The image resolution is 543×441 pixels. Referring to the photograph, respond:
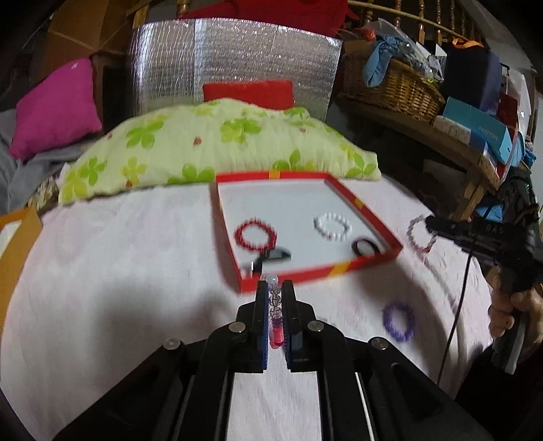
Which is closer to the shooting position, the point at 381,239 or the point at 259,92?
the point at 381,239

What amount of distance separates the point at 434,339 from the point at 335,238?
8.95 inches

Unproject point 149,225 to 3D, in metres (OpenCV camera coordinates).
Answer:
(-0.201, -0.013, 0.301)

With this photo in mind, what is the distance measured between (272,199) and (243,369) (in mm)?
346

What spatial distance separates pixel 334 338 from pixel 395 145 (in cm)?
118.8

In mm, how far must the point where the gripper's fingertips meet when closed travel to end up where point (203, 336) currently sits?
113

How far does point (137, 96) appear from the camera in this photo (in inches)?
26.43

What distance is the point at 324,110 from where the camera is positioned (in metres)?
0.927

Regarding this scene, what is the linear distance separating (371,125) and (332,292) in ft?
3.909

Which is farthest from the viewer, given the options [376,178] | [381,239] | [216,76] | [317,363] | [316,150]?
[216,76]

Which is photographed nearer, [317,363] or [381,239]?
[317,363]

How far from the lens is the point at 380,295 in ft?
0.817

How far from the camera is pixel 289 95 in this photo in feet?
2.761

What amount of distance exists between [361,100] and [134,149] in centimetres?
81.9

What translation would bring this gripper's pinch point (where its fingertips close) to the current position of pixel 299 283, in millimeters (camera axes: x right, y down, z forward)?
(36, 27, 120)

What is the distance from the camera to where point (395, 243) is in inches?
12.18

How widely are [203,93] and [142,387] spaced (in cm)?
103.9

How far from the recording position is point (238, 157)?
0.426 meters

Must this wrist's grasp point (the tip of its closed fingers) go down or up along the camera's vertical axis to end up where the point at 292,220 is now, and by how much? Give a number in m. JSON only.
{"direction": "up", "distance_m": 0.056}

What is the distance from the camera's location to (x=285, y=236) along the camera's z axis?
31.3 cm

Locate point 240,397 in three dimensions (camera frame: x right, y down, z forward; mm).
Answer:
(-28, 150, 144)

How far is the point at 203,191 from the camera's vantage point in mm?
402

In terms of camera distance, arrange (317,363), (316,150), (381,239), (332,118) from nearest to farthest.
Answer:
(317,363) < (381,239) < (316,150) < (332,118)

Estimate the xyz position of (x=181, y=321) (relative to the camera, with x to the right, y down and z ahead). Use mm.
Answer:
(-96, 95, 193)

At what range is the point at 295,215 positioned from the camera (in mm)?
359

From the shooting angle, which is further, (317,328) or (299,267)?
(299,267)

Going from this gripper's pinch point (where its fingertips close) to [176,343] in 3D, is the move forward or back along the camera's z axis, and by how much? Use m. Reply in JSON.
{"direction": "back", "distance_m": 0.066}
